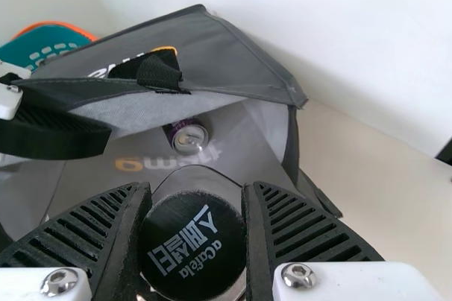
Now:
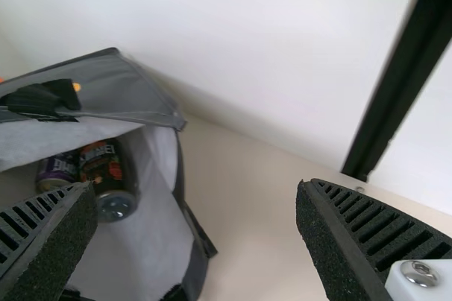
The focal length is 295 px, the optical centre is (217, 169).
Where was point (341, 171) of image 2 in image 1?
[437, 157]
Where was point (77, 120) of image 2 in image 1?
[190, 93]
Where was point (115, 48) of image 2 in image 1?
[201, 5]
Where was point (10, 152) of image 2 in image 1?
[127, 121]
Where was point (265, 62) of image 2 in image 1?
[371, 30]
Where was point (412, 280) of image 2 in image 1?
on the gripper
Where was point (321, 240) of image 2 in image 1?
on the gripper
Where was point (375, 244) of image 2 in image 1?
on the gripper
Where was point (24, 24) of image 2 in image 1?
out of view
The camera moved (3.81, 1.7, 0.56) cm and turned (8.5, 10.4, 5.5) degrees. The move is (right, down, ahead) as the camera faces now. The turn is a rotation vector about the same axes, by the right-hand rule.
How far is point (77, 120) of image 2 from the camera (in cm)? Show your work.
Match in image 1: (190, 93)
Lens distortion: small
With the camera's turn undone = (190, 93) rotated by (-8.5, -10.4, -5.5) degrees = (131, 142)
Shift in x = 131 - 77 = 54 px
Pixels from centre = 131 - 217 = -86 px
Depth = (focal length * move right - pixels from centre * move ahead) / shift = (295 * 3.81 - (-86) * 0.56) / 54 = (1123.95 - (-48.16)) / 54 = 1172.11 / 54 = 21.7 cm
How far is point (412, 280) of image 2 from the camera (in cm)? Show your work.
Match in image 1: it moves with the camera, so can't triangulate
Depth ~ 5.9 cm
